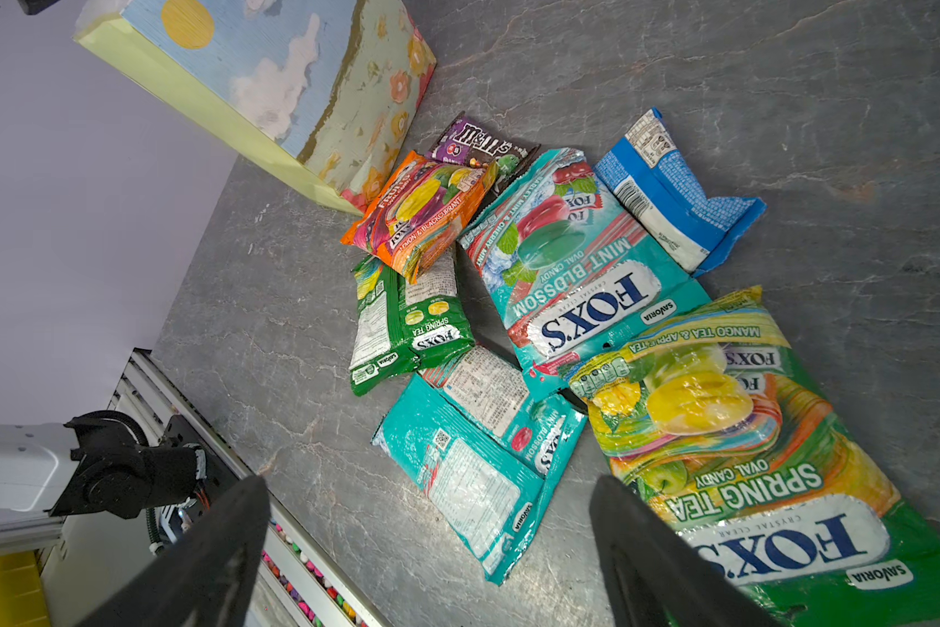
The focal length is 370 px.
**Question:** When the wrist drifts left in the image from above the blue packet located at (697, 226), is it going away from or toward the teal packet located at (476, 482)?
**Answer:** toward

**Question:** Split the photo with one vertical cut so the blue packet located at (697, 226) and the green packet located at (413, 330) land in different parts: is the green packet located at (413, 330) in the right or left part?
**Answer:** left

